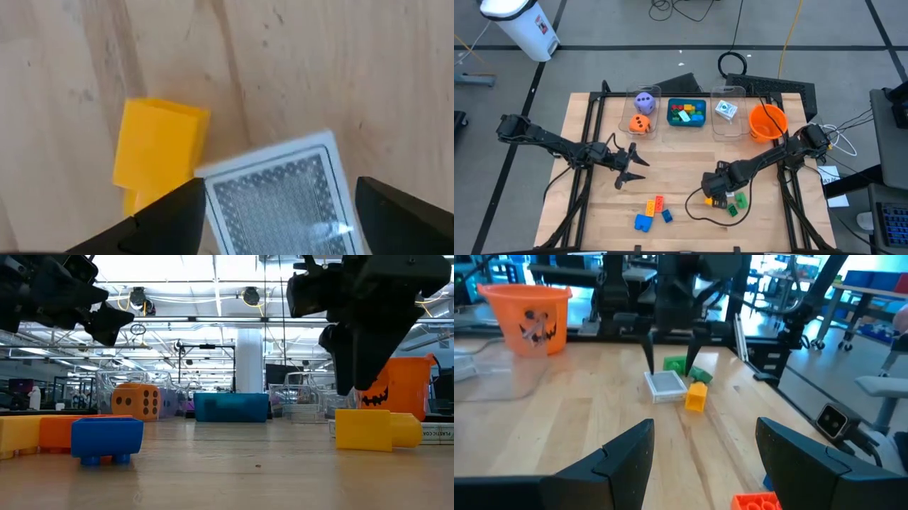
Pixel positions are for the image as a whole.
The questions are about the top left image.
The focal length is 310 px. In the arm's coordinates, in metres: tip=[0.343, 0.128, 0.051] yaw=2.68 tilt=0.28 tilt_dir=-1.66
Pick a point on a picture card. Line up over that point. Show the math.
Picture card: at (288, 220)
Spot straight below the gripper: (280, 171)
Error right in the image ≈ 0.004 m
Error up in the image ≈ -0.023 m
Image right, in the arm's axes = (cos(yaw), sin(yaw)) = (cos(2.68), sin(2.68)) = (-0.895, 0.445)
Image up, in the arm's axes = (-sin(yaw), cos(yaw)) = (-0.445, -0.895)
Move = error right × image right + error up × image up = 0.004 × (-0.895, 0.445) + (-0.023) × (-0.445, -0.895) = (0.007, 0.022) m
Target = tip + move = (0.343, 0.128) + (0.007, 0.022) = (0.350, 0.150) m
Distance to move = √(0.007² + 0.022²) = 0.023 m
Lined up already (within 0.02 m)? 0.023 ≥ 0.02, so no
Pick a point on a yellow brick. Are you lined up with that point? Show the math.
Yellow brick: at (159, 149)
Spot straight below the gripper: (280, 171)
Error right in the image ≈ -0.050 m
Error up in the image ≈ 0.012 m
Image right, in the arm's axes = (cos(yaw), sin(yaw)) = (cos(2.68), sin(2.68)) = (-0.895, 0.445)
Image up, in the arm's axes = (-sin(yaw), cos(yaw)) = (-0.445, -0.895)
Move = error right × image right + error up × image up = -0.050 × (-0.895, 0.445) + 0.012 × (-0.445, -0.895) = (0.039, -0.033) m
Target = tip + move = (0.343, 0.128) + (0.039, -0.033) = (0.382, 0.095) m
Distance to move = √(0.039² + (-0.033)²) = 0.051 m
Lined up (within 0.02 m)? 0.051 ≥ 0.02, so no
